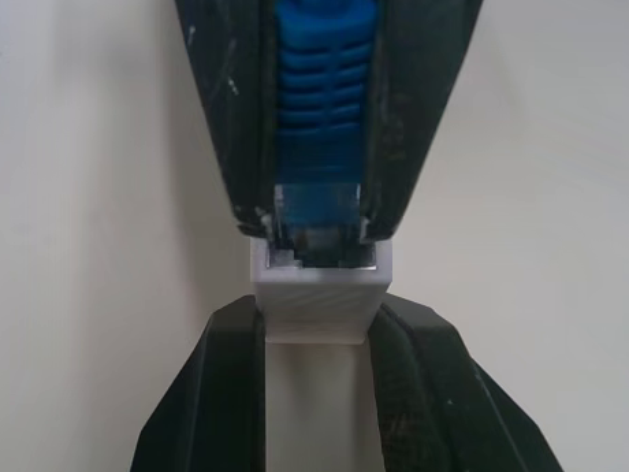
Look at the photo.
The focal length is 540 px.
The white coupler located at <311, 305> is at a depth of 0.083 metres.
Pixel <70, 30> is at a depth of 0.148 metres.
Pixel <38, 337> is at a depth of 0.106 metres.
Pixel <108, 248> is at a depth of 0.116 metres.
